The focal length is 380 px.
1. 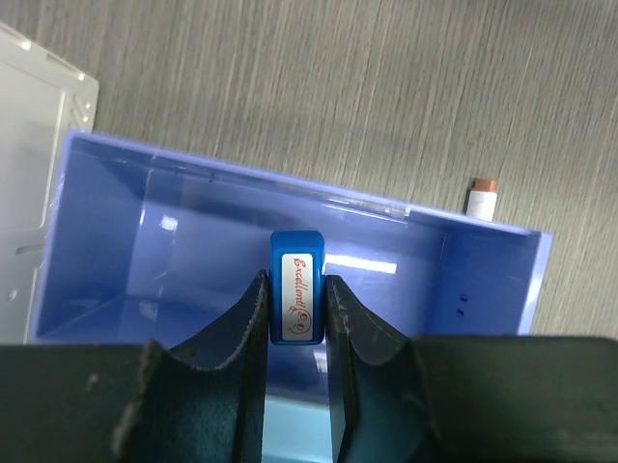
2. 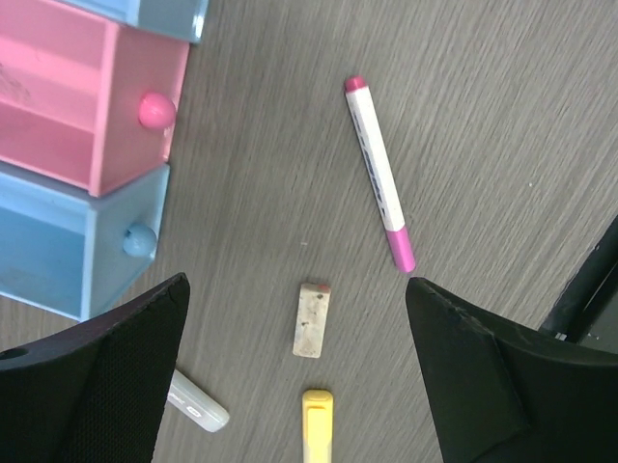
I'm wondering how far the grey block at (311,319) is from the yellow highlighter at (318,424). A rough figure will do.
0.09 m

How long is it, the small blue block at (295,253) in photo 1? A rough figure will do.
0.04 m

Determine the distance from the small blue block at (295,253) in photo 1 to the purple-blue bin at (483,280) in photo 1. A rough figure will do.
0.09 m

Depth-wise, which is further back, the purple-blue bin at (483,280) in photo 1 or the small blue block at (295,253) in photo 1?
the purple-blue bin

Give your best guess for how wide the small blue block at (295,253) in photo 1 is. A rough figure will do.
0.02 m

